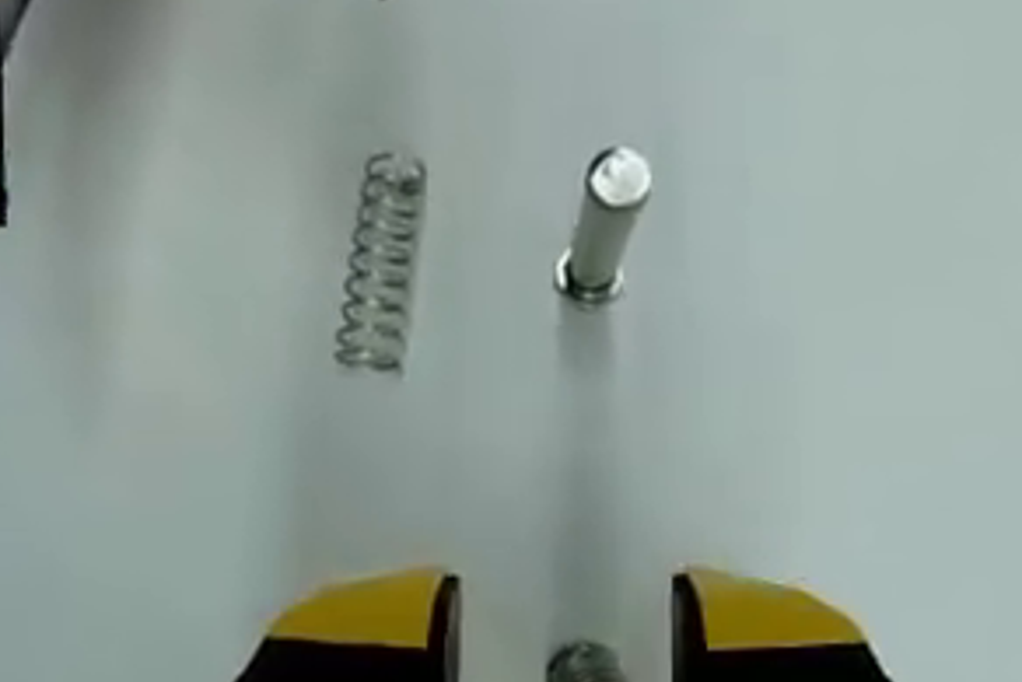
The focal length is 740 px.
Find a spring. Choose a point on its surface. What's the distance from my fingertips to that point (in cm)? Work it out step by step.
Where the fingertips would meet: pixel (561, 597), depth ≈ 12.5 cm
Spring: pixel (390, 208), depth ≈ 18.7 cm
Ahead = object depth − fingertip depth = 18.7 − 12.5 = 6.2 cm
Right of the fingertips ≈ -4.2 cm
Down from the fingertips ≈ -7.5 cm
Straight-line distance = √(ahead² + right² + down²) = √(6.2² + (-4.2)² + (-7.5)²) = 10.6 cm
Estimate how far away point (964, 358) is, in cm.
18.0
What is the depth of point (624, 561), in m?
0.160
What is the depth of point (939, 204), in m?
0.196
